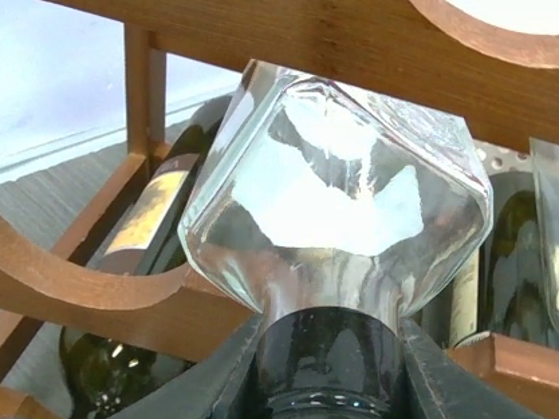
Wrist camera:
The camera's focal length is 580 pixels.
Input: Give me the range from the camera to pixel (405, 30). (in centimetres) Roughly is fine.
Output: 11
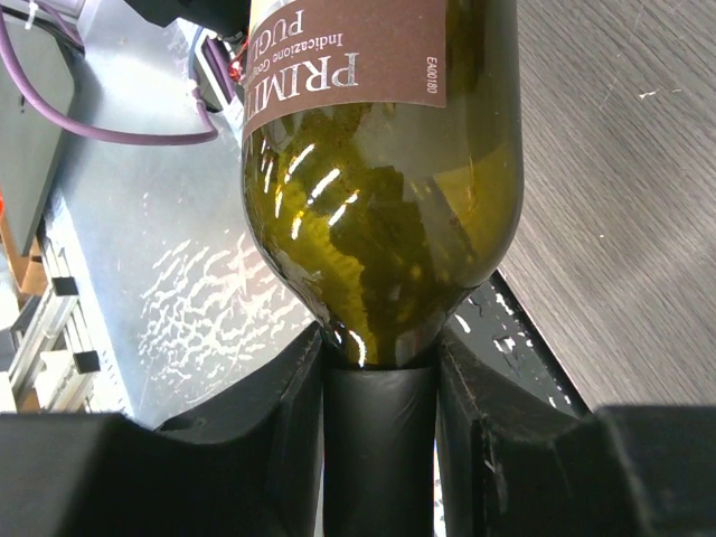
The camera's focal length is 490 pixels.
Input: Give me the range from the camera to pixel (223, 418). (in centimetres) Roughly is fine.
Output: 8
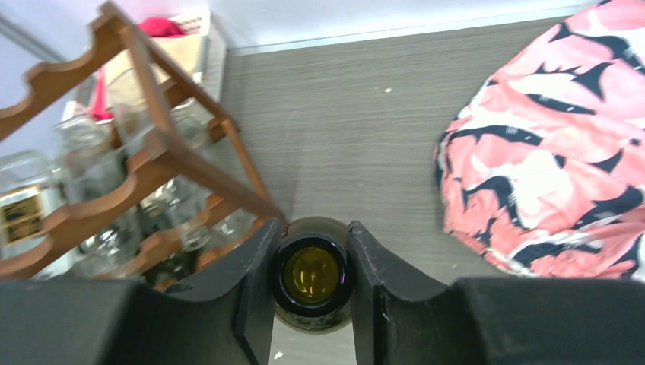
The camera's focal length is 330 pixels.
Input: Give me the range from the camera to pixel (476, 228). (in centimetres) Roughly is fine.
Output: 38
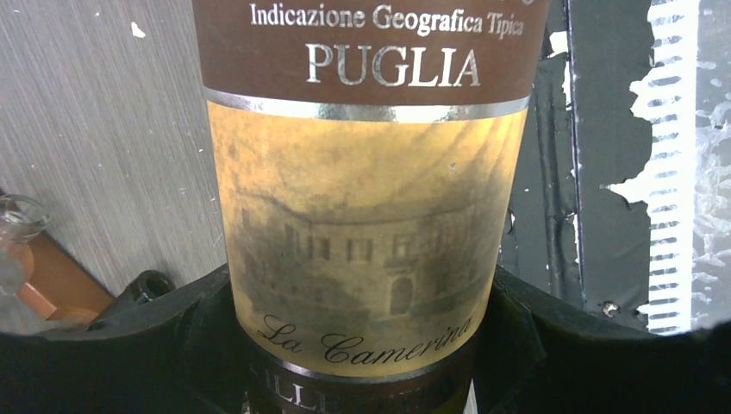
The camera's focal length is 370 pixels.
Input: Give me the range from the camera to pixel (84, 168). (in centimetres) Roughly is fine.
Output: 27
